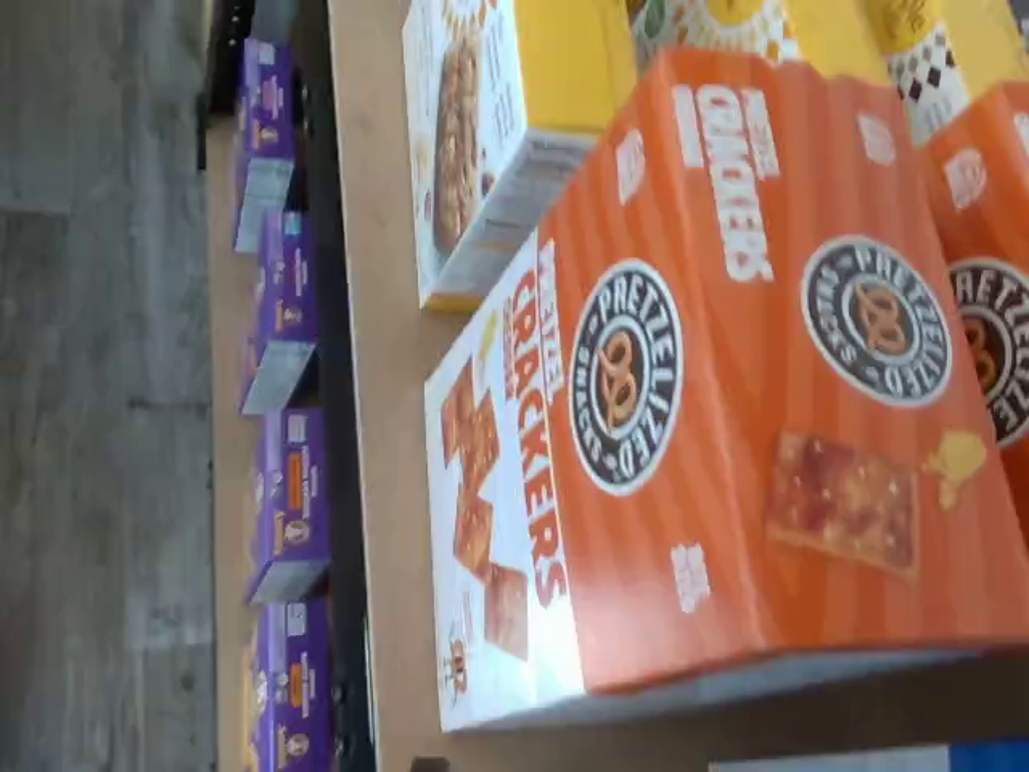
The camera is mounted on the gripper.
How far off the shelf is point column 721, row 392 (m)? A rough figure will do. 0.21 metres
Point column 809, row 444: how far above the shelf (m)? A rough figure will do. 0.21 metres
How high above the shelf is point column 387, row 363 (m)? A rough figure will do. 0.00 metres
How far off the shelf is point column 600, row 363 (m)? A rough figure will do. 0.16 metres
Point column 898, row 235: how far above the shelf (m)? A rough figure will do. 0.21 metres
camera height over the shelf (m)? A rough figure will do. 0.36 metres
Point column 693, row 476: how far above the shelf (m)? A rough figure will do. 0.19 metres
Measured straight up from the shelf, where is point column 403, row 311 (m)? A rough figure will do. 0.00 metres
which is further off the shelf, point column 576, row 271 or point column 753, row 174 point column 753, row 174
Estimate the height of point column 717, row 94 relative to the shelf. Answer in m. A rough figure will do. 0.21 metres
